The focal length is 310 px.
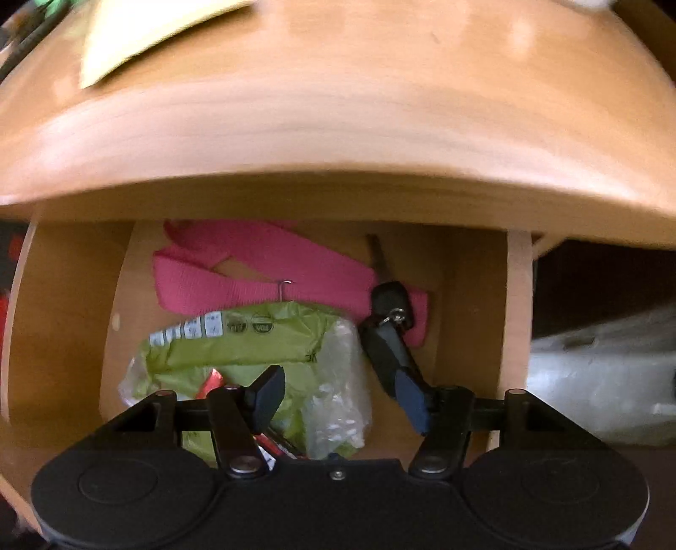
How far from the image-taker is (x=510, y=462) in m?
0.050

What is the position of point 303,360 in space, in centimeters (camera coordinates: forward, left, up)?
(17.5, 2.0, -3.9)

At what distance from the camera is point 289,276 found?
21.2 cm

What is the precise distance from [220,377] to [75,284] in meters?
0.163

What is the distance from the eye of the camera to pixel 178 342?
185 millimetres

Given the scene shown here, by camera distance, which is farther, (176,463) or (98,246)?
(98,246)

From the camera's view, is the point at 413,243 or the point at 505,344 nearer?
the point at 505,344

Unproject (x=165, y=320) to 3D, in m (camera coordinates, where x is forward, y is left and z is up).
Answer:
(0.227, 0.142, -0.022)

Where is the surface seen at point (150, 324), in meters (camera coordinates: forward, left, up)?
(0.227, 0.160, -0.026)

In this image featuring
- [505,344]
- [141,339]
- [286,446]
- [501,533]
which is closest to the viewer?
[501,533]

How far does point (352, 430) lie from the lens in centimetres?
15.9

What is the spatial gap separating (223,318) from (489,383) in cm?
15.7

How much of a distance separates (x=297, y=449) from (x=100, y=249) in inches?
9.39

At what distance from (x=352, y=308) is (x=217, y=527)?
0.170 metres

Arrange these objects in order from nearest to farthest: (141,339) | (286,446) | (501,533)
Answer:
1. (501,533)
2. (286,446)
3. (141,339)

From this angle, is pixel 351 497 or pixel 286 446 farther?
pixel 286 446

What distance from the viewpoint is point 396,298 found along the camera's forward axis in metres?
0.187

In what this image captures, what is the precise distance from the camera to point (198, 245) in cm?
22.2

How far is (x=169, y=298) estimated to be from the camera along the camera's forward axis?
0.214 meters

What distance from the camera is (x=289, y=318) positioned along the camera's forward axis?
186mm

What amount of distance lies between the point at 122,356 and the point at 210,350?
0.398 feet

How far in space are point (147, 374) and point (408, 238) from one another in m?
0.211

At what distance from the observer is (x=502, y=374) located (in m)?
0.111
